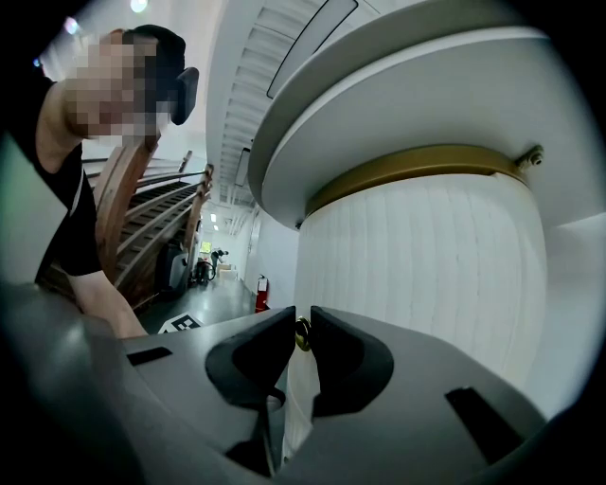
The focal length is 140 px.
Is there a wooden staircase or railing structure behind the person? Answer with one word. Yes
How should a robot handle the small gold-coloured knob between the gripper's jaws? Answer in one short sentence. Close the jaws gently around it and pull slowly and straight to avoid scratching or straining it.
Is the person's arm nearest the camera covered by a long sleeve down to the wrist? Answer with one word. No
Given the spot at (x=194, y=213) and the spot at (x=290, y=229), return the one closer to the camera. The spot at (x=290, y=229).
